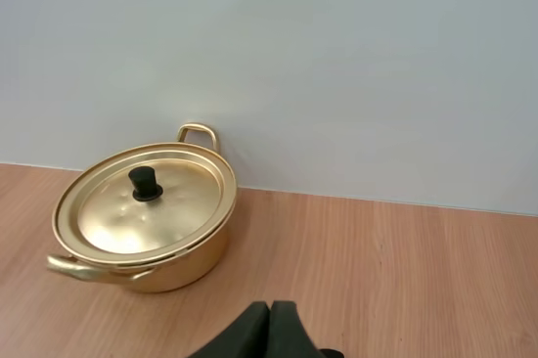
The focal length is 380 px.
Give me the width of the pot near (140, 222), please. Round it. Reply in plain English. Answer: To fit around the pot near (140, 222), the fingers should spread 7 in.
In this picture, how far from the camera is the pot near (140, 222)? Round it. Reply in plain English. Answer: From the viewpoint of this photo, the pot near (140, 222) is 13 in away.
